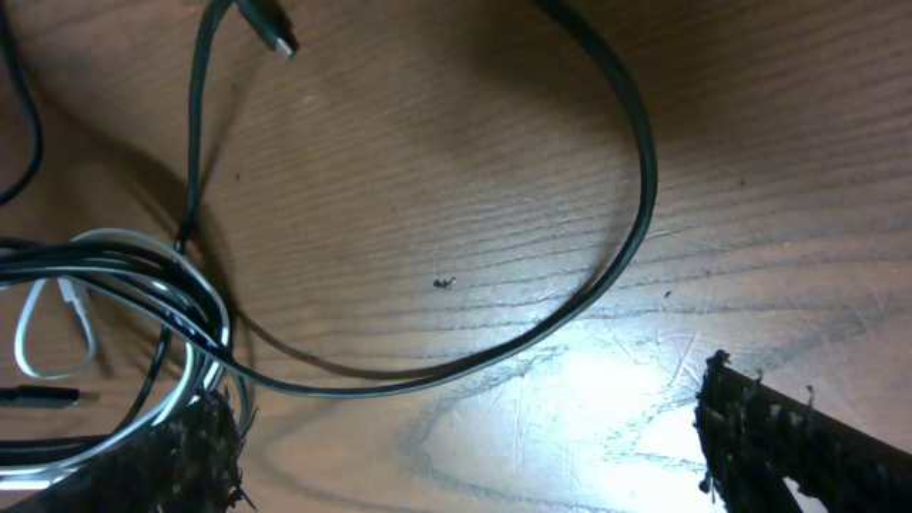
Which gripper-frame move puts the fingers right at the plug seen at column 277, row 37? left: 73 mm; up: 74 mm; forward: 137 mm
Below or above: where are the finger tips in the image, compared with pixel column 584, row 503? above
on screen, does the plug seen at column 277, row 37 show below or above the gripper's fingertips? above
